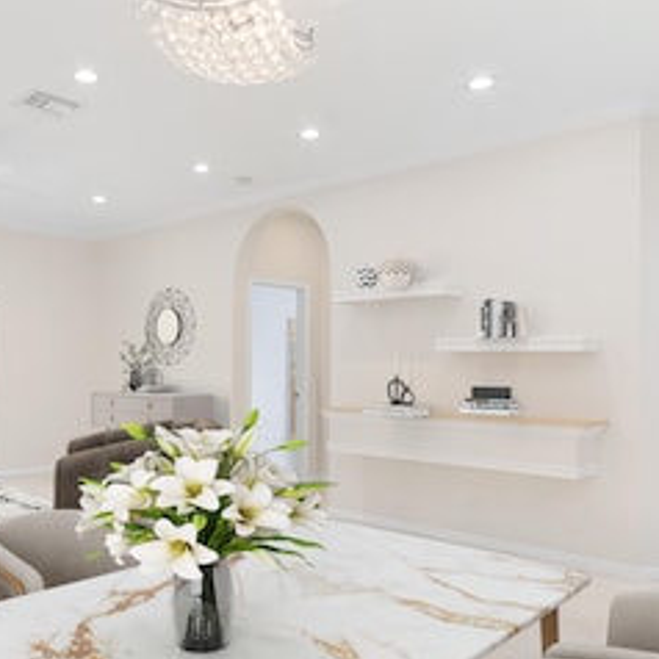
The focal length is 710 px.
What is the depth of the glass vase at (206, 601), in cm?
146.2
